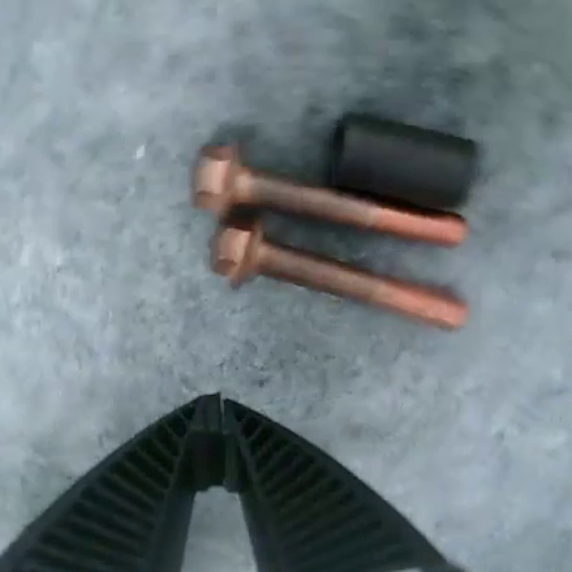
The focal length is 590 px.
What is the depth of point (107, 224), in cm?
15.9
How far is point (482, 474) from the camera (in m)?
0.196
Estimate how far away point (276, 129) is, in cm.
15.4
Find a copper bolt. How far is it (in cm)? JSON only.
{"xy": [226, 183], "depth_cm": 14.1}
